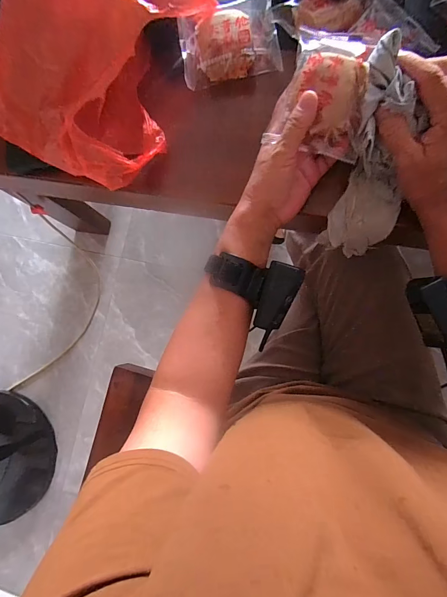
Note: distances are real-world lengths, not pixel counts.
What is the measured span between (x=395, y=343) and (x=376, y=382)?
0.056 metres

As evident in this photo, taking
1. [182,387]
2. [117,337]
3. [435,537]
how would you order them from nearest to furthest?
[435,537] → [182,387] → [117,337]

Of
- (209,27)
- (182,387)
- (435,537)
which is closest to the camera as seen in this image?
(435,537)

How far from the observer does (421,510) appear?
22.6 cm

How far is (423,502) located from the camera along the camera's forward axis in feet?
0.759

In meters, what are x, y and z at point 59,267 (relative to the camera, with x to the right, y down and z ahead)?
(-0.585, -0.112, 1.185)

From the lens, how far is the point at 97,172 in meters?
0.386

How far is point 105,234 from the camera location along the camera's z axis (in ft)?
3.888

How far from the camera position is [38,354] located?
3.795 feet

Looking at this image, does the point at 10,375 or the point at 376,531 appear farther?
the point at 10,375

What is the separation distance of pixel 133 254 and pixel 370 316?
0.899 m

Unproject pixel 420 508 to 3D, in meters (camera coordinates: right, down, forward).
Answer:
(0.134, 0.143, 0.227)

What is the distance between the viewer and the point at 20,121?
0.388 meters

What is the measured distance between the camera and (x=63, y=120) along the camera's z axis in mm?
366

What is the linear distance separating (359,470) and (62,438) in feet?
3.558

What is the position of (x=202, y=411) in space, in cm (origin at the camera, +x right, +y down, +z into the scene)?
(-2.0, 10.6, 31.4)

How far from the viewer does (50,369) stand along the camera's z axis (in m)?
1.141

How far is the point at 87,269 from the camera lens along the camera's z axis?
1.165 metres

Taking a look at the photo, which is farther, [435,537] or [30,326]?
[30,326]

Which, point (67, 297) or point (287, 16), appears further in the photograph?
point (67, 297)

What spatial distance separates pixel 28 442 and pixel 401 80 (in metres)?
1.356

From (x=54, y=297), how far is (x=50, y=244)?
0.198 m

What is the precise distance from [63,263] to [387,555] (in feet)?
3.993
